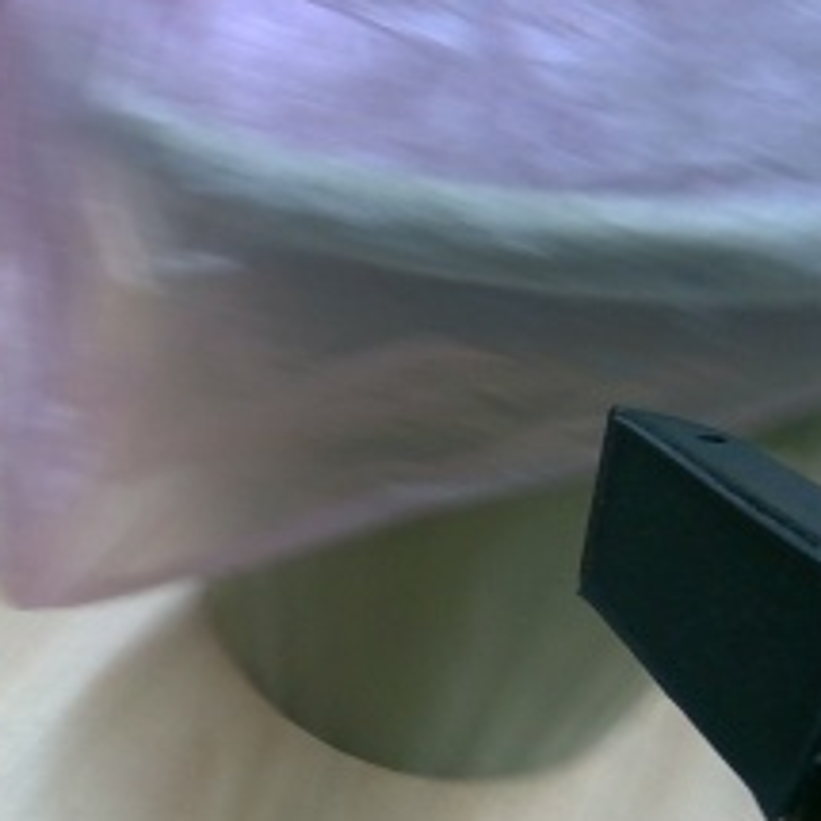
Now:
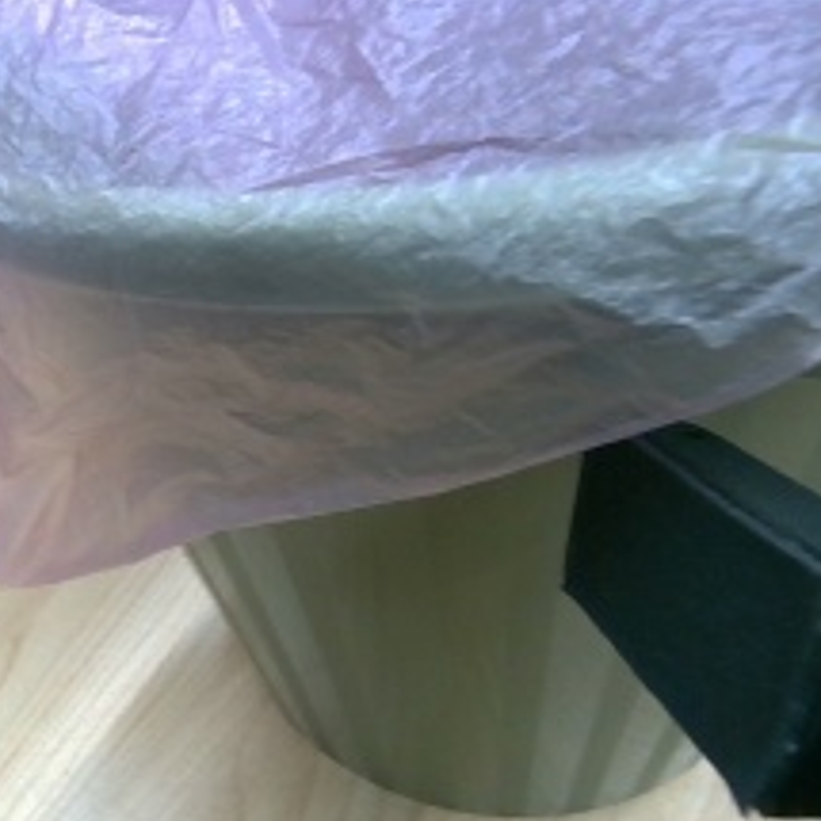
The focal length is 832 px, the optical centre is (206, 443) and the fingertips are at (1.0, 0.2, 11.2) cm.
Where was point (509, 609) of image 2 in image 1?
[507, 606]
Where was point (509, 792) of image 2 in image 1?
[453, 758]
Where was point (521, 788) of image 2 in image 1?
[464, 755]
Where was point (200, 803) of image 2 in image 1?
[170, 756]
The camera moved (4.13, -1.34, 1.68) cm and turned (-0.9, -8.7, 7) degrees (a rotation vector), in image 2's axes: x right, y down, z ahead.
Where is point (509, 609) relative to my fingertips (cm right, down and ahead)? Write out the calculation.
Match in image 1: (507, 606)
Lens distortion: small
Corrected for the turn = (507, 606) rotated by (0.9, 8.7, -7) degrees = (677, 555)
Shift in x = 677 - 509 = 168 px
Pixels from centre = 677 - 206 = 471 px
Depth = (focal length * move right - pixels from centre * move ahead) / shift = (832 * 4.13 - 471 * 1.68) / 168 = (3436.16 - 791.28) / 168 = 2644.88 / 168 = 15.7 cm
Right of the camera = (x - centre x) * depth / focal length = (509 - 206) * 15.7 / 832 = 5.7 cm
Down from the camera = (y - centre y) * depth / focal length = (609 - 443) * 15.7 / 832 = 3.1 cm
From the fingertips = (right, down, depth) - fingertips = (5.7, 3.1, 15.7) - (1.0, 0.2, 11.2) = (4.7, 2.9, 4.5) cm
If I closed now, would that point be between the fingertips? no
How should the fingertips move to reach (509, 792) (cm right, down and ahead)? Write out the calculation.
Match in image 1: (453, 758)
Lens distortion: small
Corrected for the turn = (453, 758) rotated by (0.9, 8.7, -7) degrees = (635, 720)
Shift in x = 635 - 509 = 126 px
Pixels from centre = 635 - 206 = 429 px
Depth = (focal length * move right - pixels from centre * move ahead) / shift = (832 * 4.13 - 429 * 1.68) / 126 = (3436.16 - 720.72) / 126 = 2715.44 / 126 = 21.6 cm
Right of the camera = (x - centre x) * depth / focal length = (509 - 206) * 21.6 / 832 = 7.9 cm
Down from the camera = (y - centre y) * depth / focal length = (792 - 443) * 21.6 / 832 = 9.1 cm
From the fingertips = (right, down, depth) - fingertips = (7.9, 9.1, 21.6) - (1.0, 0.2, 11.2) = (6.9, 8.9, 10.4) cm
If I closed now, would that point be between the fingertips? no
